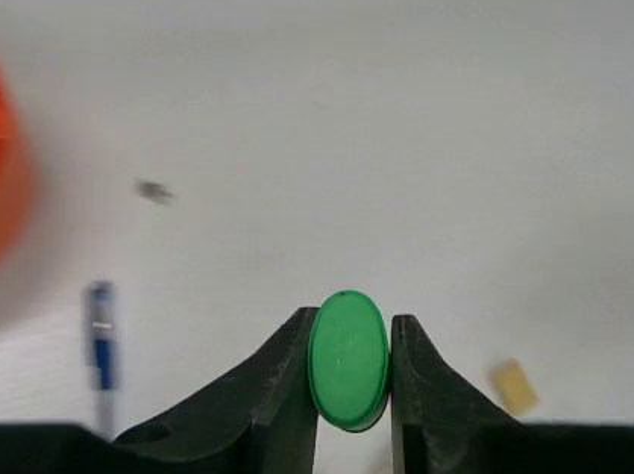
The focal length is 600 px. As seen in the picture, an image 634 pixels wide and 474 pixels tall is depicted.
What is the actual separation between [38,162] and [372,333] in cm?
34.1

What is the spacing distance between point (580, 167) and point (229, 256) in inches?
12.42

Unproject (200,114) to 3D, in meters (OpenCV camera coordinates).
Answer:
(-0.082, -0.087, 0.436)

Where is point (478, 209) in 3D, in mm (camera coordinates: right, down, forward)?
(129, -22, 464)

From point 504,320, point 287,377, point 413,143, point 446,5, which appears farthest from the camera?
point 446,5

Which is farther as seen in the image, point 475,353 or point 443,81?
point 443,81

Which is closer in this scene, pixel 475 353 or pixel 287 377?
pixel 287 377

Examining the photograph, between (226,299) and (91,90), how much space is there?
0.172 metres

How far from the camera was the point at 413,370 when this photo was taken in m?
0.100

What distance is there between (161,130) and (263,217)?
0.092 m

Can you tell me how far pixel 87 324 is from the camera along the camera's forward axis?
1.217 feet

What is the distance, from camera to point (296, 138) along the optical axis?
1.468ft

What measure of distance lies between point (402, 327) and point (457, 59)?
1.421ft

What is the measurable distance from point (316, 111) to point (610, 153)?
0.274 metres

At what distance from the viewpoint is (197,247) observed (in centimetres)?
40.3

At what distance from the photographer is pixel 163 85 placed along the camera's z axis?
43.6 cm

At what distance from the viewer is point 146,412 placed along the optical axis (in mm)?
362

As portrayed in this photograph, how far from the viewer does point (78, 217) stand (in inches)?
15.42

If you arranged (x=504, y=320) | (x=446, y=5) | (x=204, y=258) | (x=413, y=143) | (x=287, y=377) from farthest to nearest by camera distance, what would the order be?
(x=446, y=5), (x=413, y=143), (x=504, y=320), (x=204, y=258), (x=287, y=377)

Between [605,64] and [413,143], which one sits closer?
[413,143]

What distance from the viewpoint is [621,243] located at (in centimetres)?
48.8

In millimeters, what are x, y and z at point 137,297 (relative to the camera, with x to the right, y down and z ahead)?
(-112, 38, 383)

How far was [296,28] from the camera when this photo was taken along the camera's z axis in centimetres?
48.0
